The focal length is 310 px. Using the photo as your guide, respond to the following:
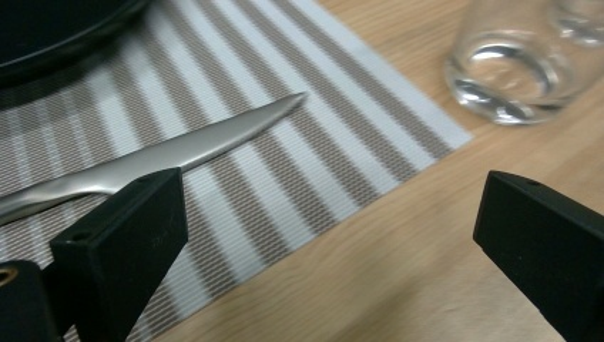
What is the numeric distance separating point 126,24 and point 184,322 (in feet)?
0.61

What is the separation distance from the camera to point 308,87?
16.9cm

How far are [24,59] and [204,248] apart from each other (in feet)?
0.40

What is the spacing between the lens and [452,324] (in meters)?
0.11

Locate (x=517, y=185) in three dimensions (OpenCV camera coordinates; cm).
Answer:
(5.2, 0.4, 7.5)

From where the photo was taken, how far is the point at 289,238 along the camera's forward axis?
0.409ft

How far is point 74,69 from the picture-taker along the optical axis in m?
0.17

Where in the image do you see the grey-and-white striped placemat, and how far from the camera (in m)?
(299, 143), 0.149 m

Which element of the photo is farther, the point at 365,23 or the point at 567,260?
the point at 365,23

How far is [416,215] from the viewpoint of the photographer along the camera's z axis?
0.429ft

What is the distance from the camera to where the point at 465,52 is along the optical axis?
0.555 ft

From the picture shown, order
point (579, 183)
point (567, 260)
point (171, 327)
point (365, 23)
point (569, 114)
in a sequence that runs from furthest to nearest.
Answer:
point (365, 23) > point (569, 114) > point (579, 183) > point (171, 327) > point (567, 260)

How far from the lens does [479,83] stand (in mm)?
158

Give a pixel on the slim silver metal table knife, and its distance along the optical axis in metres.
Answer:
[178,150], 0.142 metres

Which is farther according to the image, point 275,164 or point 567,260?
point 275,164

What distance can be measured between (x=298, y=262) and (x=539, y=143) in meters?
0.13

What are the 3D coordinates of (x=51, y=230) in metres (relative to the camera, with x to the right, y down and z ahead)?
(-0.102, 0.024, 0.125)

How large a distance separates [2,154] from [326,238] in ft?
0.51

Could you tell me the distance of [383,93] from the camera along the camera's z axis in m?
0.17
